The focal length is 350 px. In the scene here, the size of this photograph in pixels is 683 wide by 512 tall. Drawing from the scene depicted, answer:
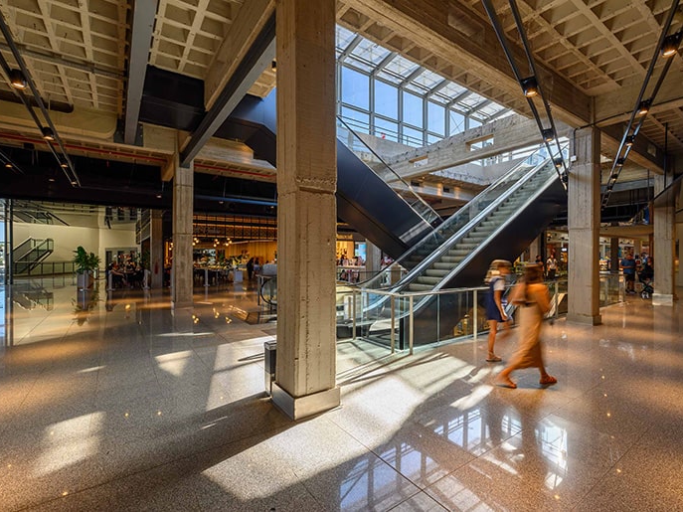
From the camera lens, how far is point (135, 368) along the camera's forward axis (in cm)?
466

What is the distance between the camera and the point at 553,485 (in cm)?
231

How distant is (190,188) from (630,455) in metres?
10.8

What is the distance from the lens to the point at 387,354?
5406 millimetres

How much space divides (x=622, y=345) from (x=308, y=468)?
6.03 metres

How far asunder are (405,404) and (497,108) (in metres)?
27.0

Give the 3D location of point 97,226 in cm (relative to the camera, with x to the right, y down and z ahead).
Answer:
(-1966, -240, 2745)

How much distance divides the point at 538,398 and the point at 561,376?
0.95m

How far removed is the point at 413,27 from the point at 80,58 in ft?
17.9

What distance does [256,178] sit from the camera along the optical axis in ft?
49.6

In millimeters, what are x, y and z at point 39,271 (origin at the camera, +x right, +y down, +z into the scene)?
(-22445, 1177, 25160)

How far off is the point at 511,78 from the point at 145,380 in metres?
7.06

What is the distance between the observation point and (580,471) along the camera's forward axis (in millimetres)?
2464

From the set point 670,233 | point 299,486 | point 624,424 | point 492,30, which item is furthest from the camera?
point 670,233

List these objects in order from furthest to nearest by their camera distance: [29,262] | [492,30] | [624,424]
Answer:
[29,262], [492,30], [624,424]

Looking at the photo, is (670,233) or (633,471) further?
(670,233)

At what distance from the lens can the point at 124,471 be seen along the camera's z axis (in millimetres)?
2418

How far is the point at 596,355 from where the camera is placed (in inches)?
210

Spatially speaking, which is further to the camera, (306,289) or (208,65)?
(208,65)

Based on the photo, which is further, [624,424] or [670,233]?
[670,233]

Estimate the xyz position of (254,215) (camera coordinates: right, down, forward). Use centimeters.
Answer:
(-426, -197, 1667)

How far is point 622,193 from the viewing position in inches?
745

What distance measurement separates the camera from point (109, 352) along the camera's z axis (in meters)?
5.40
